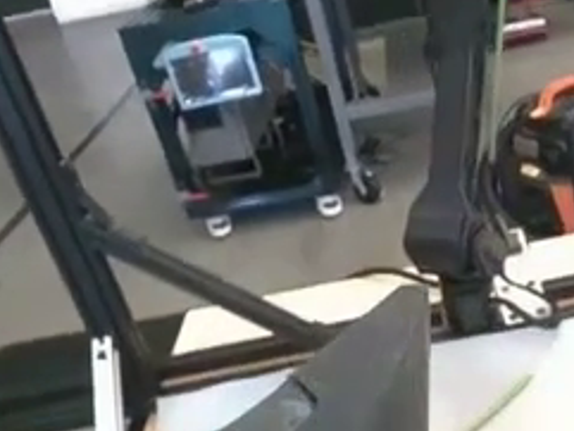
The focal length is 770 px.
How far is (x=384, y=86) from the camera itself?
3168 millimetres

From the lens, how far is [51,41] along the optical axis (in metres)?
5.610

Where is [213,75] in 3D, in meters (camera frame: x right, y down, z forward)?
(-0.244, -0.495, 2.796)

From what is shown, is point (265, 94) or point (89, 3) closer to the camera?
point (265, 94)

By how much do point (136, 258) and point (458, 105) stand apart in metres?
0.343

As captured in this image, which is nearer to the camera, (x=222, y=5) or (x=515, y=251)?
(x=515, y=251)

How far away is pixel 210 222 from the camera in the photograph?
3.143m

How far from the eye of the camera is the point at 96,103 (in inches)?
182.49

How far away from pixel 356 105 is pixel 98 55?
2.783 m

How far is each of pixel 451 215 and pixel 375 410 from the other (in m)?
0.696

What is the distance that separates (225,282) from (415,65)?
2627mm

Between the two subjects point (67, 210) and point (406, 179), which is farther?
point (406, 179)

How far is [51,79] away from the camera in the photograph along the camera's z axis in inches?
203.35

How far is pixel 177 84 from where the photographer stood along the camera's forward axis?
281.7cm

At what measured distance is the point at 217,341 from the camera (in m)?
0.931

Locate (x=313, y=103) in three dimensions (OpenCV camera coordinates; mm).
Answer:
(109, -425, 2951)

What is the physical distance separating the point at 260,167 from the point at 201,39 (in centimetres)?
59.6

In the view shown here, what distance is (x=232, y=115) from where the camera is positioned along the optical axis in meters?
2.981

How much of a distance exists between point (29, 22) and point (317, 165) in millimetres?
3501

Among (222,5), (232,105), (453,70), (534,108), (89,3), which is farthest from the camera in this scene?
(89,3)

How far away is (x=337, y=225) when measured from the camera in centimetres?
288.4

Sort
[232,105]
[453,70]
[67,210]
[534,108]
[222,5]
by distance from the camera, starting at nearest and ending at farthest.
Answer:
[453,70] → [67,210] → [534,108] → [222,5] → [232,105]

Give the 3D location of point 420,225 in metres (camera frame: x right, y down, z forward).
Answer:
(0.136, 0.010, 0.773)
